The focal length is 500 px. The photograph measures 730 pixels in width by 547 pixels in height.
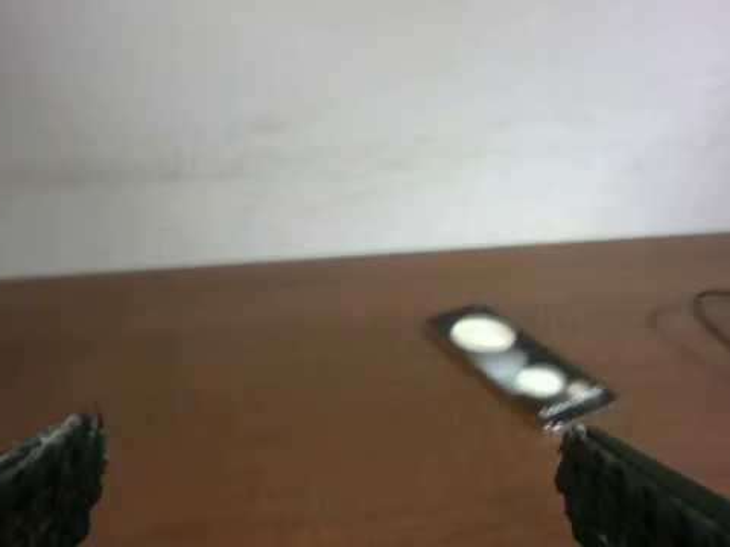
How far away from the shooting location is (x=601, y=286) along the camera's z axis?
1.800 ft

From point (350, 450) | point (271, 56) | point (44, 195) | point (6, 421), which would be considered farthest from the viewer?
point (44, 195)

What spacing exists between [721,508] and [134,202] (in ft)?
2.032

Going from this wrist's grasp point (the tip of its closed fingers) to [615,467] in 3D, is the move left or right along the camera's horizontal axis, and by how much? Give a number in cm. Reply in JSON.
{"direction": "right", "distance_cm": 4.7}

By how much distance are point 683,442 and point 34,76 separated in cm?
68.0

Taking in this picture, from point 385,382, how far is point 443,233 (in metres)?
0.282

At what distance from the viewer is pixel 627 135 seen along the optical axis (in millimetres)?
606

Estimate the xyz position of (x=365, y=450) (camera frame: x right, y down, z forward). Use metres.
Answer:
(0.000, 0.123, 0.343)

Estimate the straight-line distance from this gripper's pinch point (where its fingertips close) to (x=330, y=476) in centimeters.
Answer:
24.9

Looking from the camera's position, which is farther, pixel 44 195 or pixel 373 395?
pixel 44 195

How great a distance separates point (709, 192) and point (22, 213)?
0.859 metres

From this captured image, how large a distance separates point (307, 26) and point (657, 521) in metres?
0.545

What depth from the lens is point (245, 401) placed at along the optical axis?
39.2 cm

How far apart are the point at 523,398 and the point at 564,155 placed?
35.2 cm

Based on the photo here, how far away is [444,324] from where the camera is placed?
479 mm

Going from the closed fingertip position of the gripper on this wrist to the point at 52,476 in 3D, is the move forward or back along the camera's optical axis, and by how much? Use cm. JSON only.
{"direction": "back", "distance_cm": 1.9}

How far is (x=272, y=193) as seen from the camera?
1.950 feet

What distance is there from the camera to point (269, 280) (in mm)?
588

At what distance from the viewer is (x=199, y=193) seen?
1.919ft

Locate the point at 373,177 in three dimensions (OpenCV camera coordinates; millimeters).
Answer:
(9, -116, 597)

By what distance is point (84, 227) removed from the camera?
58.8 cm

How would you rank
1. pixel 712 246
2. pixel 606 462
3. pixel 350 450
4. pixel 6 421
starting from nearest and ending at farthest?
pixel 606 462, pixel 350 450, pixel 6 421, pixel 712 246

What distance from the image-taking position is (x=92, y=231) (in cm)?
59.1

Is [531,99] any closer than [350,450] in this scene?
No

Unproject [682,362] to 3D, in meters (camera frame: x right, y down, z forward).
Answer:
(0.267, 0.075, 0.425)

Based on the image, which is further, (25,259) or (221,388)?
(25,259)

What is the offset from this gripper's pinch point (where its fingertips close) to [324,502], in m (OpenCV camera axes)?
(-0.020, 0.109, 0.211)
